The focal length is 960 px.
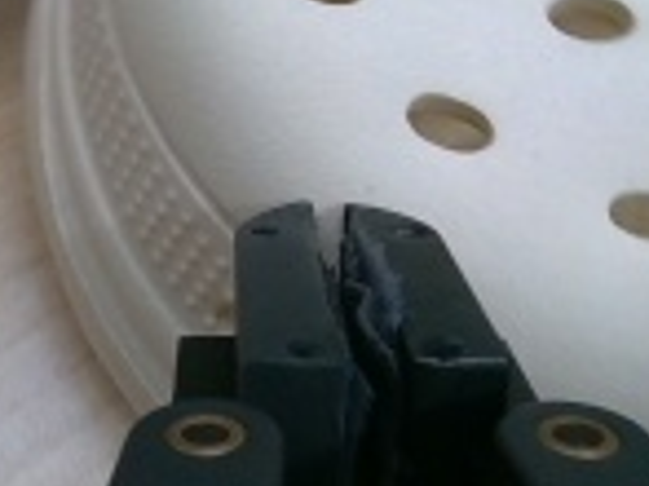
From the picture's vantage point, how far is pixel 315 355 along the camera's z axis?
79 mm

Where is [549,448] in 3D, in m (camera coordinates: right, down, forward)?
(0.017, 0.016, 0.074)

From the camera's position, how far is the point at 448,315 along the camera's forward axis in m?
0.085

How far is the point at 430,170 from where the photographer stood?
117 millimetres

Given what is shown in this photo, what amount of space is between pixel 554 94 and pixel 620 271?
1.15 inches

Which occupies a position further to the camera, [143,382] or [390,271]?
[143,382]

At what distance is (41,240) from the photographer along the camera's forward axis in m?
0.154

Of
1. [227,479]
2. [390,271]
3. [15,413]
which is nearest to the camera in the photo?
[227,479]

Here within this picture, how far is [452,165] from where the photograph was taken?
0.386 feet

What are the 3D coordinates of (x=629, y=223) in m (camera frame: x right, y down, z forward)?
(0.037, -0.002, 0.123)

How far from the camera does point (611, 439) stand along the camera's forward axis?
0.245 feet

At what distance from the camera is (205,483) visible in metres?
0.066

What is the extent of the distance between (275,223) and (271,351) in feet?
0.086

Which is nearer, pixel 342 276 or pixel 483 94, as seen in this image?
pixel 342 276

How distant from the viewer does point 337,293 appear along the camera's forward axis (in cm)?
9.9

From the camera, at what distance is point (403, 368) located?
0.081m

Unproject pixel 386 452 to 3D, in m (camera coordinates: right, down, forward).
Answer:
(0.005, 0.018, 0.082)

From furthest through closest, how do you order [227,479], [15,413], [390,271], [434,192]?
[15,413], [434,192], [390,271], [227,479]

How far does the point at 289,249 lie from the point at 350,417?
0.020 m

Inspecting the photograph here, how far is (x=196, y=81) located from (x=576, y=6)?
6.3cm

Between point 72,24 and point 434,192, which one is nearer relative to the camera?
point 434,192

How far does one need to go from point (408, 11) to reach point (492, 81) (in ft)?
0.053

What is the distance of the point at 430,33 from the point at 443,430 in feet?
0.226
